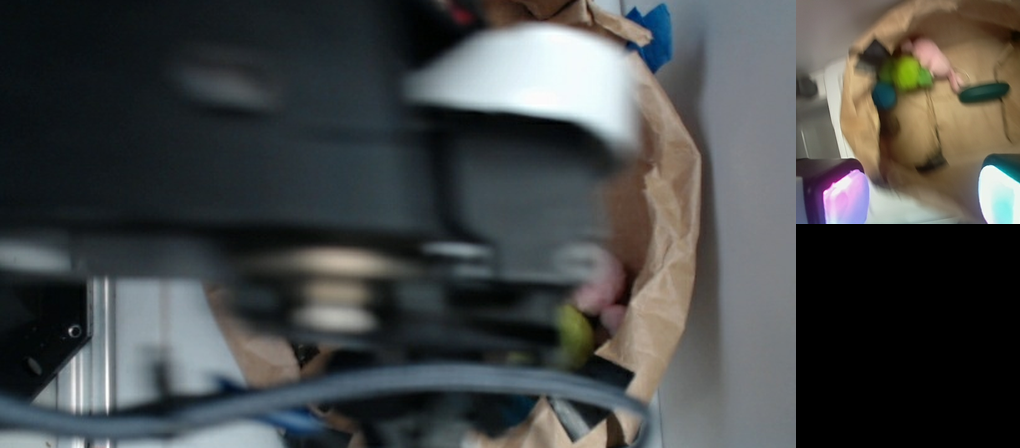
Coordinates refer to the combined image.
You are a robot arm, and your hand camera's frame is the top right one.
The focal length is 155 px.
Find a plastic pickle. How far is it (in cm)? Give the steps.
Location: (984, 92)
Opposite edges: (959, 96), (1009, 88)
Apparent span = √((1009 - 959)² + (96 - 88)²) = 51 px
Real span ≈ 6.9 cm
Depth = focal length · real span / apparent span = 155 · 6.9 / 51 = 21.0 cm
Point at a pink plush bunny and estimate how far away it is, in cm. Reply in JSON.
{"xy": [933, 58], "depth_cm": 20.0}
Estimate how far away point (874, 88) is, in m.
0.212
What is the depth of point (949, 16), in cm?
19.0
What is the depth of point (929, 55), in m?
0.199
